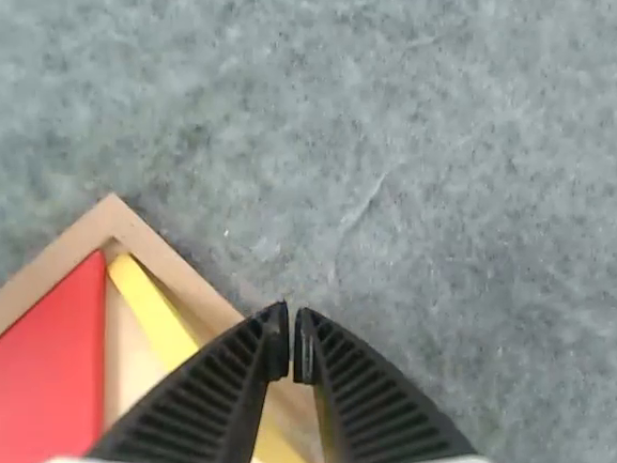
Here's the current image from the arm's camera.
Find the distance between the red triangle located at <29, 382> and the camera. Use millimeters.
143 millimeters

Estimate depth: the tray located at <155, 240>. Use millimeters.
158 millimeters

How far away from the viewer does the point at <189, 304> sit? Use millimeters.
157 millimeters

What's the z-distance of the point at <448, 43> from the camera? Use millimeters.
200 millimeters

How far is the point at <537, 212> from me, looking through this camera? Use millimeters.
197 millimeters

